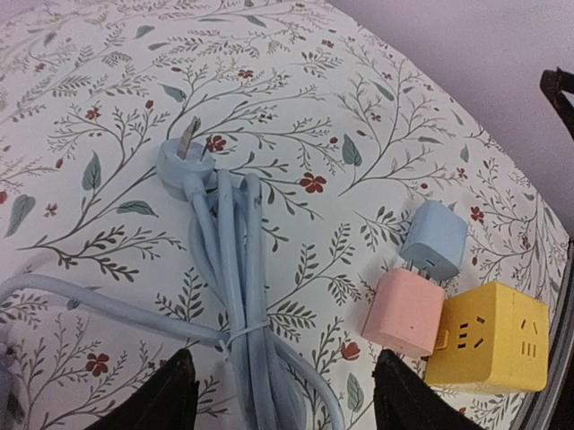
The actual distance between the point at (426, 295) and the point at (475, 123) is close to 27.7 cm.
Along the camera's viewing axis, the point at (521, 58) is 27.9 cm out.
The Euclidean distance from the blue adapter at (432, 243) to the pale blue plug at (184, 165) measures 16.2 cm.
The distance of the point at (521, 58) from the pink adapter at (408, 309) is about 36.7 cm.
Ranking the blue adapter at (432, 243) and the pink adapter at (408, 309) by depth, the farther comes out as the blue adapter.
The range from the camera to the point at (492, 218) is 25.0 cm.
